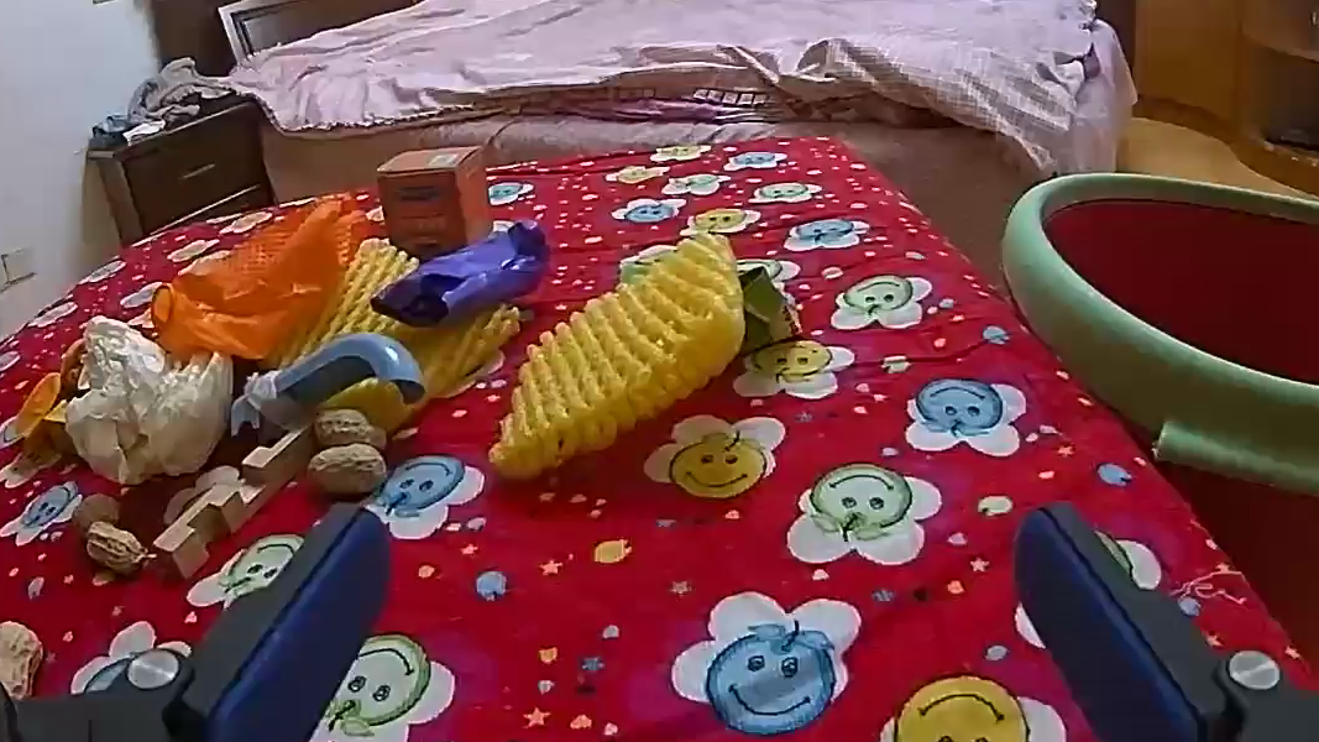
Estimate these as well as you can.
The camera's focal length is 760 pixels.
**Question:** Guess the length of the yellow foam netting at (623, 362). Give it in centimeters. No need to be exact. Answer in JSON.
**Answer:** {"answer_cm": 8}

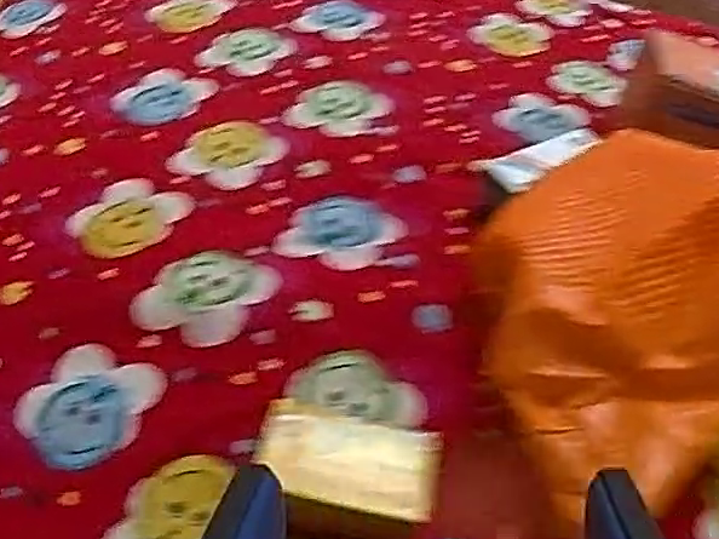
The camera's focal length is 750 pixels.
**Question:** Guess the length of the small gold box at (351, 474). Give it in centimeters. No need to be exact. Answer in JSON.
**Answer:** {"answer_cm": 4}

